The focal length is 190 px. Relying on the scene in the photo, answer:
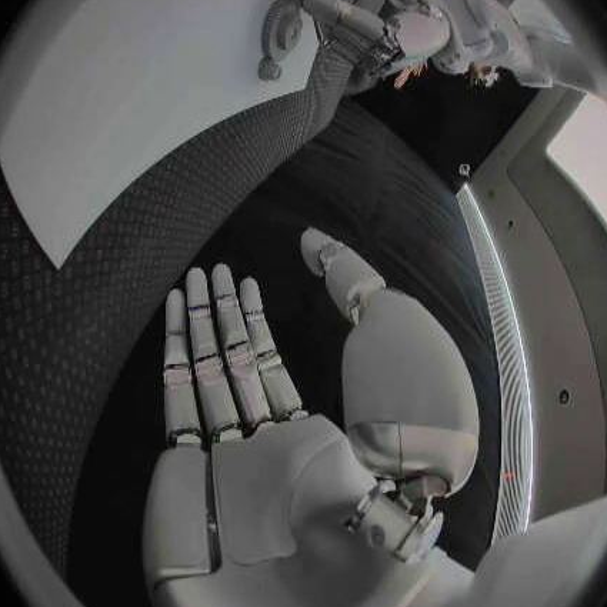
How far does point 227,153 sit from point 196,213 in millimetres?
68

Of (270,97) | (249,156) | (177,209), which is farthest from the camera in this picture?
(249,156)

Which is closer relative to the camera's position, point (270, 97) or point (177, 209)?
point (177, 209)

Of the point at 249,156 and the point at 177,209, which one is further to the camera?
the point at 249,156

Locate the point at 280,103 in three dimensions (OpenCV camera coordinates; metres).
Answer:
(-0.036, -0.241, 0.228)

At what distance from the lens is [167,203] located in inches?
5.72

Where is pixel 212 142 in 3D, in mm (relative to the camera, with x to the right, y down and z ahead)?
(-94, -131, 156)

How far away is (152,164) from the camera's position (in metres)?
0.105

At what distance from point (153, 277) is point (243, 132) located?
0.172 metres

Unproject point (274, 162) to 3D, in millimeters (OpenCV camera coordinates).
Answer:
(-58, -227, 343)

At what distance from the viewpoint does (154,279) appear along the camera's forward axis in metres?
0.172

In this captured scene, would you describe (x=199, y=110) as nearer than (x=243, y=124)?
Yes

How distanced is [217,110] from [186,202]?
8.1 cm

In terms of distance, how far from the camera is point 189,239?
0.683 feet

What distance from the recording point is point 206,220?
226 mm

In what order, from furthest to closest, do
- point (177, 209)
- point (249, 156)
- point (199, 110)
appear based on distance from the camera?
point (249, 156)
point (177, 209)
point (199, 110)

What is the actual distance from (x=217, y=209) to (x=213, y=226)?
0.075 feet

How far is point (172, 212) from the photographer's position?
156 millimetres

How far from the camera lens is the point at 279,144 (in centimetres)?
31.5

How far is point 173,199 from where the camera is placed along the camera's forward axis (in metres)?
0.150

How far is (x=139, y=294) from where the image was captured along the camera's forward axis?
155mm

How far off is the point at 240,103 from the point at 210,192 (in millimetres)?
90

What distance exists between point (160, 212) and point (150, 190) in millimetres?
25
